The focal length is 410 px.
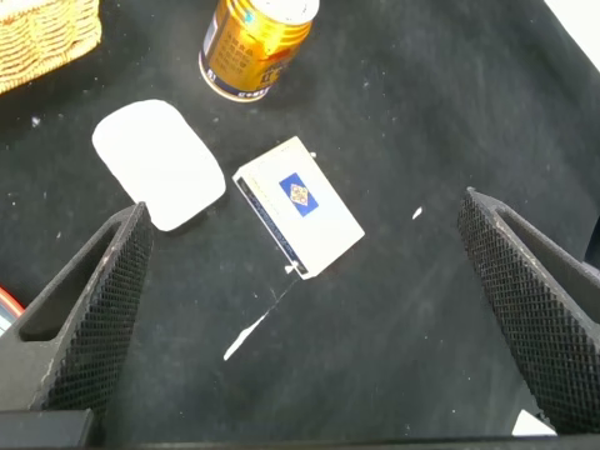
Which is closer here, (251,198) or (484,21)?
(251,198)

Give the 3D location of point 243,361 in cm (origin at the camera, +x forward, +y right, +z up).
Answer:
(26.5, -3.8, -9.0)

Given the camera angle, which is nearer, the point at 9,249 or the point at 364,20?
the point at 9,249

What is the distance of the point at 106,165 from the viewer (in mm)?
261

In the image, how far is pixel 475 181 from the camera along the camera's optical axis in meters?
0.438

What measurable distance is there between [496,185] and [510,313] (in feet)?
1.294

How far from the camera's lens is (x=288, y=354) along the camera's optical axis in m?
0.281

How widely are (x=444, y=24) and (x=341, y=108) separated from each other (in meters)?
0.225

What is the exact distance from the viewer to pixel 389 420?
304 millimetres

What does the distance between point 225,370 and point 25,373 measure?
8.24 inches

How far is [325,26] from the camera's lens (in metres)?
0.399

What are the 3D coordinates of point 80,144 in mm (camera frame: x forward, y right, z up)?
(257, -145, 53)

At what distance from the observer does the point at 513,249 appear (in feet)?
0.318

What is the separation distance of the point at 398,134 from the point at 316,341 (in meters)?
0.220

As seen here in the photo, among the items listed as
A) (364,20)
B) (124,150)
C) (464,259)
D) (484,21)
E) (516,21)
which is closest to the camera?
(124,150)

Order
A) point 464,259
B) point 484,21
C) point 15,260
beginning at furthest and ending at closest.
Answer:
point 484,21 → point 464,259 → point 15,260

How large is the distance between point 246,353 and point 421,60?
0.368 meters

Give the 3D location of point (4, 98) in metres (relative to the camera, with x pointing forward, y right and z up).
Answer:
(0.243, -0.189, 0.081)

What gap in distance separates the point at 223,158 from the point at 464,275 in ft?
0.818

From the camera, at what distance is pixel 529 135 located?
51.2 centimetres

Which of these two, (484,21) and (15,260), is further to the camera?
(484,21)

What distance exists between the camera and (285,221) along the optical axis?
0.292m

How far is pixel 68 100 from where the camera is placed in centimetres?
26.1
